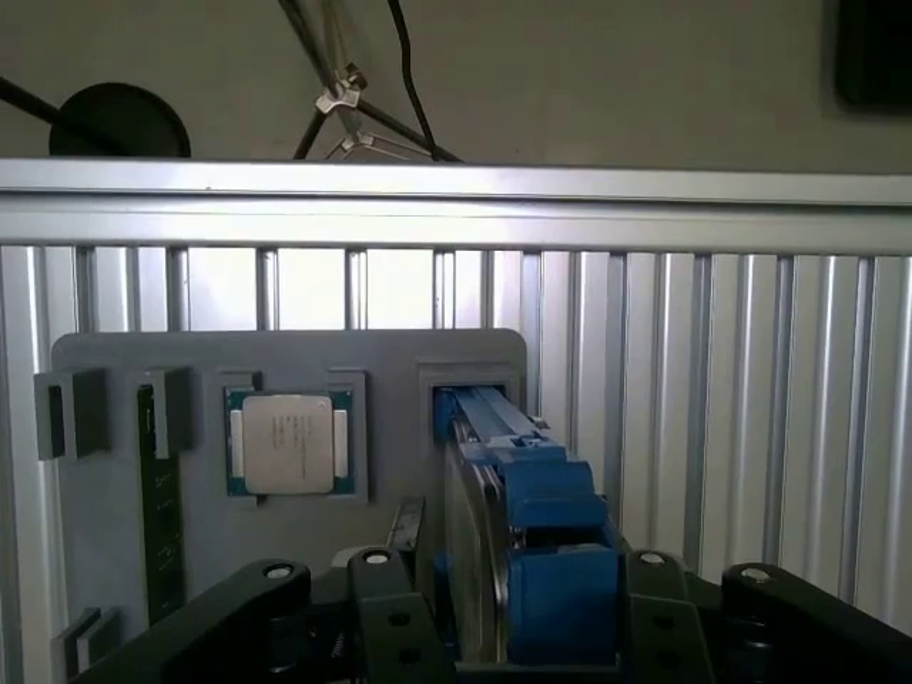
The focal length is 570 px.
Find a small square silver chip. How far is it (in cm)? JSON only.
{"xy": [287, 426], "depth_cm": 23.7}
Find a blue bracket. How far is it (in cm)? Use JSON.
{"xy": [562, 584], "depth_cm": 10.6}
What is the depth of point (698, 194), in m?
0.264
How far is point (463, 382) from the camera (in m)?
0.241
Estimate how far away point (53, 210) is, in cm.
24.8
